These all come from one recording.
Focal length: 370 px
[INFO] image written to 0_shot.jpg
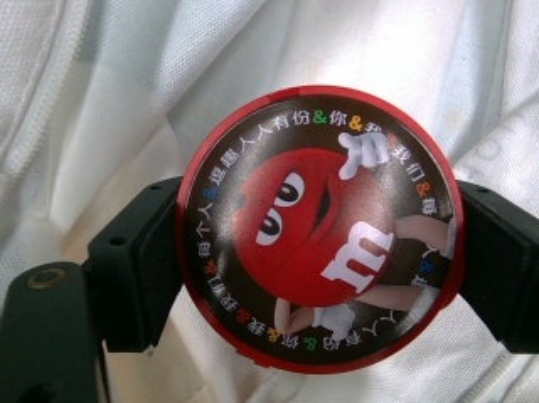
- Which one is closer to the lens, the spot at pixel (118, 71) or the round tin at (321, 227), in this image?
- the round tin at (321, 227)
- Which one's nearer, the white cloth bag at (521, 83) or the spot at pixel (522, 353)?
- the spot at pixel (522, 353)
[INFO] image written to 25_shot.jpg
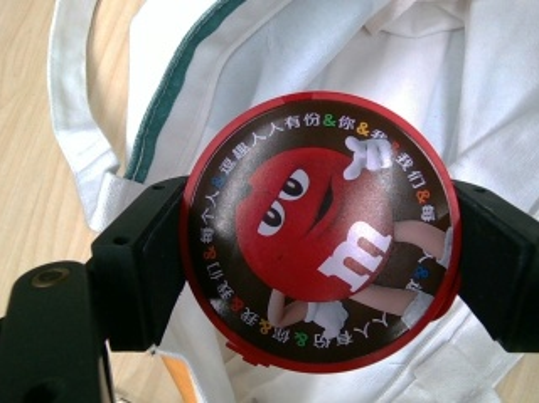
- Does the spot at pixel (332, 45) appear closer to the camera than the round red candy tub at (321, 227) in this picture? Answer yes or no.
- no
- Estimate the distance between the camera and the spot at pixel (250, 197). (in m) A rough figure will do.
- about 0.08 metres
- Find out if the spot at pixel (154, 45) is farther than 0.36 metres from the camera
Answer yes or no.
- no
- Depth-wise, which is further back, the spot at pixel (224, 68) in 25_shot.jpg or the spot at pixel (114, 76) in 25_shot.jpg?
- the spot at pixel (114, 76) in 25_shot.jpg
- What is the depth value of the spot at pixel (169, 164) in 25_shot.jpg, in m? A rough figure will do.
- about 0.17 metres
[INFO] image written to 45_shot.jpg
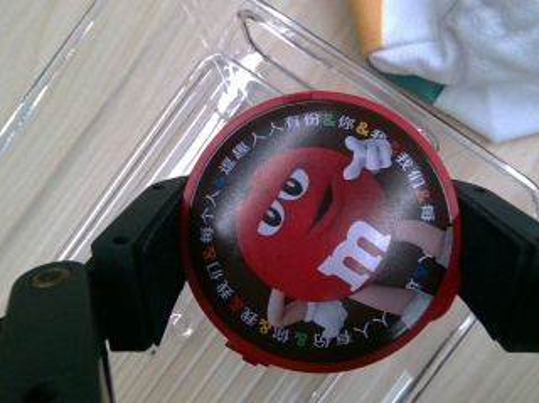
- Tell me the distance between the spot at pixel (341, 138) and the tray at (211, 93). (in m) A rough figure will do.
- about 0.14 metres
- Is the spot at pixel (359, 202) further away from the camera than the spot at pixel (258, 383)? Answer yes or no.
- no
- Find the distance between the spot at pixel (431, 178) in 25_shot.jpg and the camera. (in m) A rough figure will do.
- about 0.07 metres
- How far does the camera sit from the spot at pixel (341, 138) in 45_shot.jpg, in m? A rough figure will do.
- about 0.07 metres
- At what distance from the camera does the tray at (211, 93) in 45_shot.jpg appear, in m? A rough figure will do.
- about 0.20 metres
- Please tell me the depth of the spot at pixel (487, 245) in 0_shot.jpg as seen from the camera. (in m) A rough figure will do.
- about 0.07 metres
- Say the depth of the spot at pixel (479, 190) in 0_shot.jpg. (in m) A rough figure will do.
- about 0.08 metres
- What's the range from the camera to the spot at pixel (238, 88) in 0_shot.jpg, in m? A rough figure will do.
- about 0.15 metres
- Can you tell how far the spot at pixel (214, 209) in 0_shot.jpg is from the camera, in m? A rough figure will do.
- about 0.08 metres
